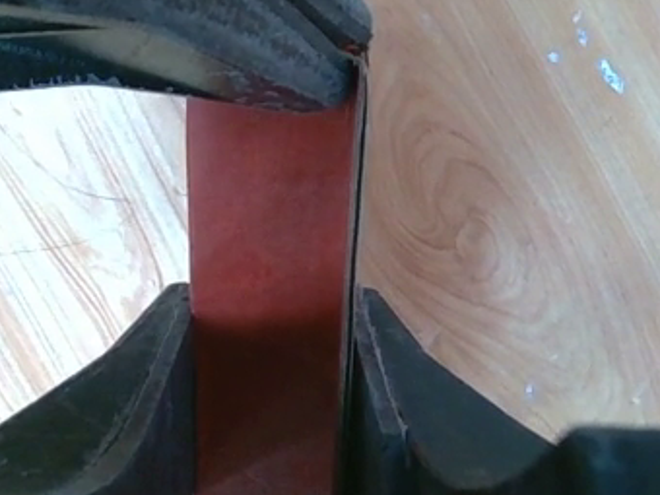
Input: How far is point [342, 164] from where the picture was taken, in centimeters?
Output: 11.5 centimeters
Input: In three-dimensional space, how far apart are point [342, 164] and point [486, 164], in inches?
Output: 3.7 inches
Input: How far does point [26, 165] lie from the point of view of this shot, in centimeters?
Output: 21.4 centimeters
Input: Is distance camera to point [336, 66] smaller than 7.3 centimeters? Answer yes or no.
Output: no
